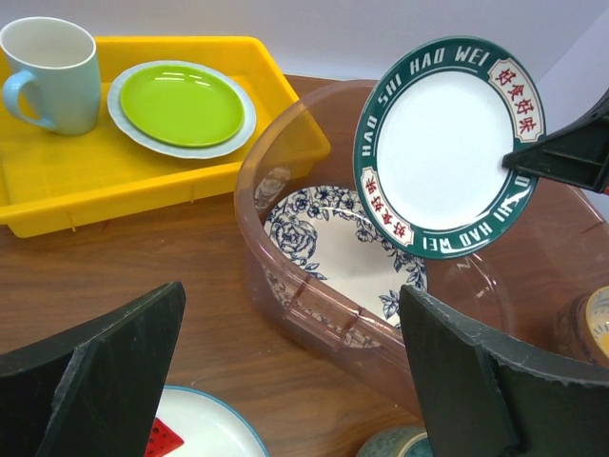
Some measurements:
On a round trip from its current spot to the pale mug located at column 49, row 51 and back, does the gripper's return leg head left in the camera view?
No
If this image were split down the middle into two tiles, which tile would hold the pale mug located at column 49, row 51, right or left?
Left
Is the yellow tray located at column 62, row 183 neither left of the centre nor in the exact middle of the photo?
No
